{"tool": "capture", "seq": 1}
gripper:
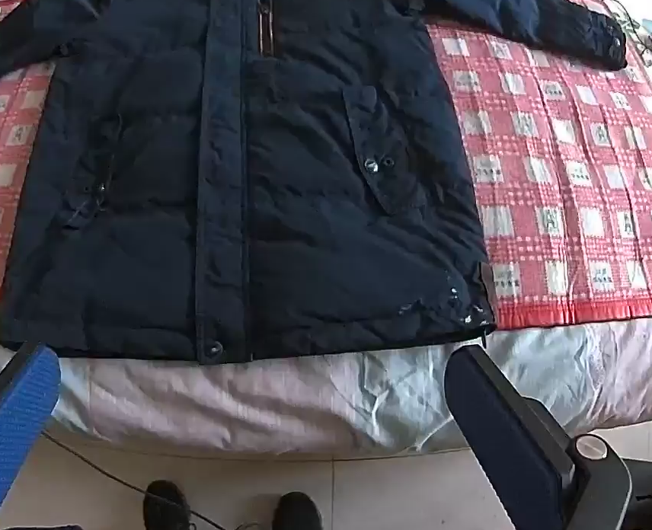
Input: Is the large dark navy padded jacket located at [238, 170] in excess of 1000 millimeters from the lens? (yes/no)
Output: No
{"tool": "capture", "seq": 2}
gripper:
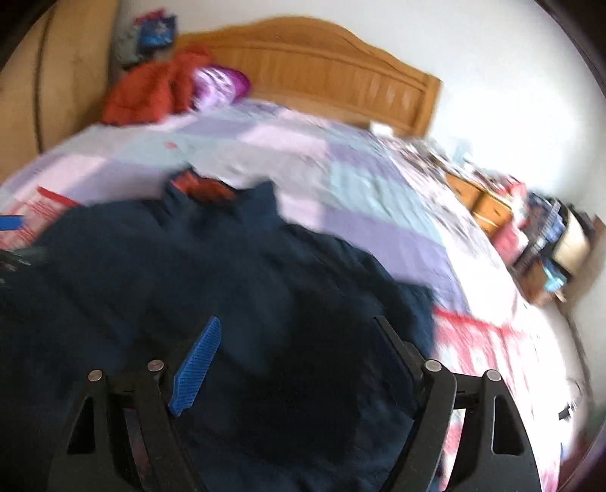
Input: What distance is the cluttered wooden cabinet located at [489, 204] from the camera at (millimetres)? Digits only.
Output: 1240
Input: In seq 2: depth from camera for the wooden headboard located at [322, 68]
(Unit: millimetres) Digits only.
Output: 1149
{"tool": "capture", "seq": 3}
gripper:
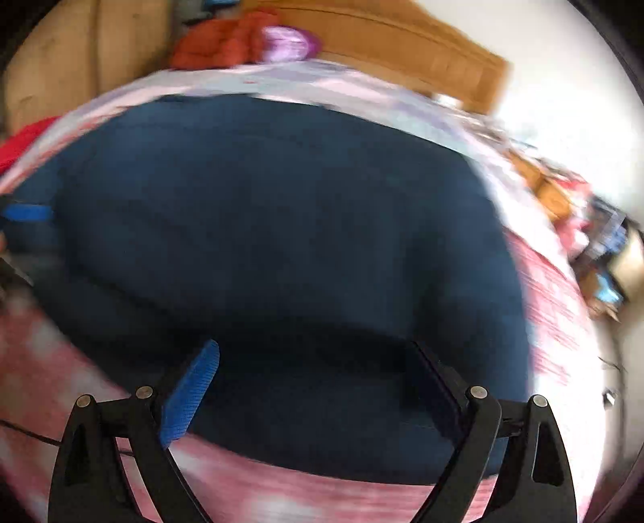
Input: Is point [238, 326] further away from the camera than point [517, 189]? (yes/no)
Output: No
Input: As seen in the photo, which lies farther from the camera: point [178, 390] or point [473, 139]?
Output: point [473, 139]
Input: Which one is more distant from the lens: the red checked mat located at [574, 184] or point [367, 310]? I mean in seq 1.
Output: red checked mat located at [574, 184]
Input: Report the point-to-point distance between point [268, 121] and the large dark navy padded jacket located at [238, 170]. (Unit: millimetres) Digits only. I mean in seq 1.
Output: 82
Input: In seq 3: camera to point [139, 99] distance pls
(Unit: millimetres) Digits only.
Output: 450
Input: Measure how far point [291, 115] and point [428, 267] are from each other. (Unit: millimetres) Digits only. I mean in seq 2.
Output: 1157
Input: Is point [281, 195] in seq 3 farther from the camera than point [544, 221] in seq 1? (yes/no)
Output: No
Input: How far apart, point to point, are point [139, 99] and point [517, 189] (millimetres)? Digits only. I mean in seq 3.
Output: 1168
